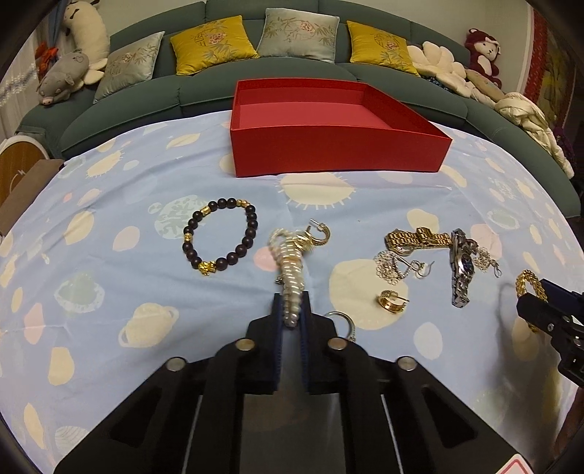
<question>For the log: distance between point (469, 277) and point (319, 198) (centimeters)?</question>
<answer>The distance is about 14.0 centimeters.</answer>
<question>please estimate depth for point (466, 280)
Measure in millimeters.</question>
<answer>Estimated at 136 millimeters.</answer>
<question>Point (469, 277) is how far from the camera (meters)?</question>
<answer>Roughly 0.138 meters from the viewpoint.</answer>
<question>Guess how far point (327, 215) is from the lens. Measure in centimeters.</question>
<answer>Around 16.9 centimeters.</answer>
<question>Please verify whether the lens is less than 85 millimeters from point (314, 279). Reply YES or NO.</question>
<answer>NO</answer>
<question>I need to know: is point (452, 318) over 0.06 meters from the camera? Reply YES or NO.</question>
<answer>YES</answer>
